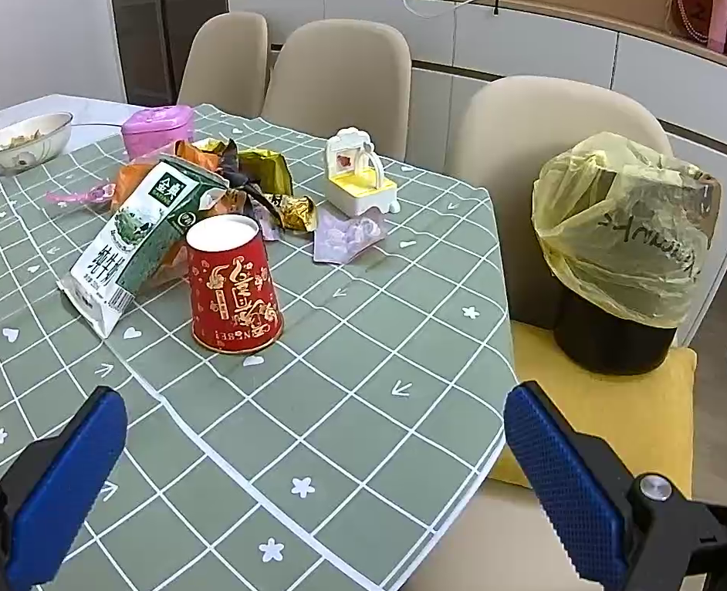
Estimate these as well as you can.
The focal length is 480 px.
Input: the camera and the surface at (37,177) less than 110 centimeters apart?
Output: Yes
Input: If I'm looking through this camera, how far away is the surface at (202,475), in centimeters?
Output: 25.8 centimeters
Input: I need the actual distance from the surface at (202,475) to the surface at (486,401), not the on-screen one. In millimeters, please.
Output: 193 millimeters
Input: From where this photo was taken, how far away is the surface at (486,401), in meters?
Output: 0.317 meters
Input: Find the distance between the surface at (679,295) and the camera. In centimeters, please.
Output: 48.5 centimeters
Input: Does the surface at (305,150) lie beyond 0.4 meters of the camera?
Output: Yes
